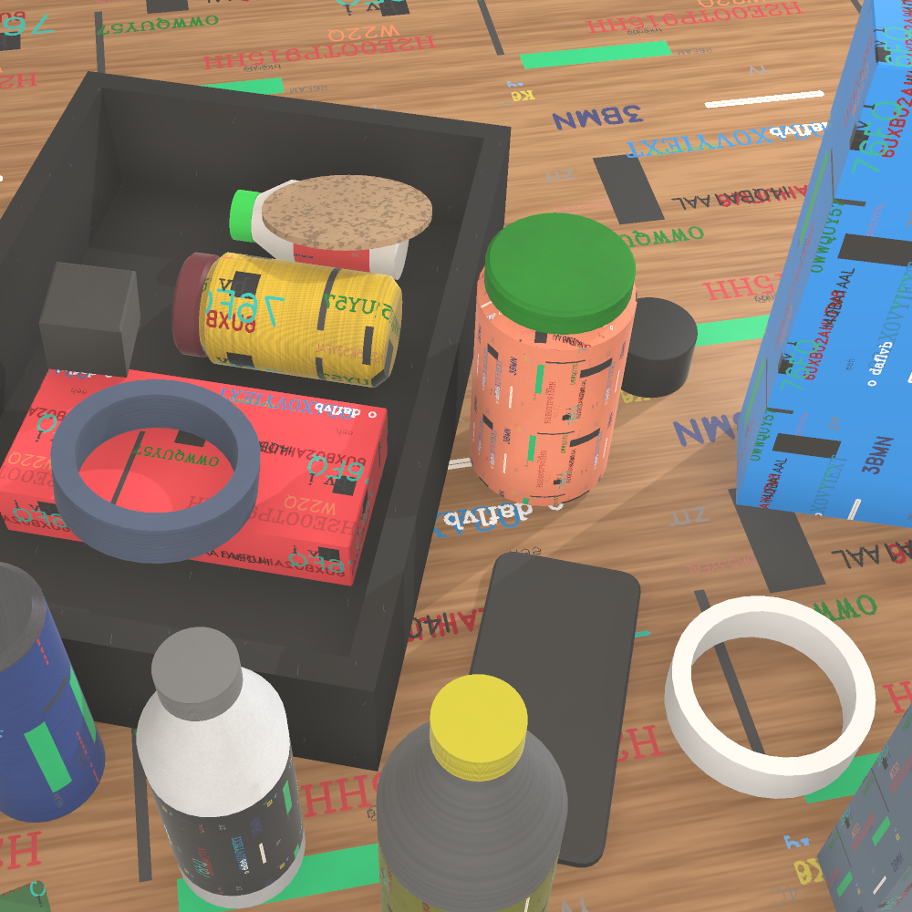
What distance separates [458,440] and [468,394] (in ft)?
0.113

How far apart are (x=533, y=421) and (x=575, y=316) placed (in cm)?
7.1

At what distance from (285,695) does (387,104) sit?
492 mm

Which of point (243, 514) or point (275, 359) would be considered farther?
point (275, 359)

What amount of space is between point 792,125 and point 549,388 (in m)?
0.396

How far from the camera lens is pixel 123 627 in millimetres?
561

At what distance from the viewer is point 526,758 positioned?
0.427 meters

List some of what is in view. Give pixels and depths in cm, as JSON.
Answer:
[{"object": "cylinder", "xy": [658, 348], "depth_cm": 72.9}, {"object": "bottle", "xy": [222, 771], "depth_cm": 47.2}]

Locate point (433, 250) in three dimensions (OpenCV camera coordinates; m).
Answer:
(-0.014, -0.127, 0.816)

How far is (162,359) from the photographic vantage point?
75.4 centimetres

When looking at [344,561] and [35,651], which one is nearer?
[35,651]

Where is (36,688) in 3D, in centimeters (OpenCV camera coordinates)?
(-16.1, 8.9, 50.7)

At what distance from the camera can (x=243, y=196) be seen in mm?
783

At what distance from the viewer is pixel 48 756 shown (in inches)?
21.33

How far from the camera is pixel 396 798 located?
1.435 feet

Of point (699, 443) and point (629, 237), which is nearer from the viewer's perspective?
point (699, 443)

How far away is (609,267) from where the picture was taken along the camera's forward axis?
0.605 metres

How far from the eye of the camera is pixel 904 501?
68.0cm
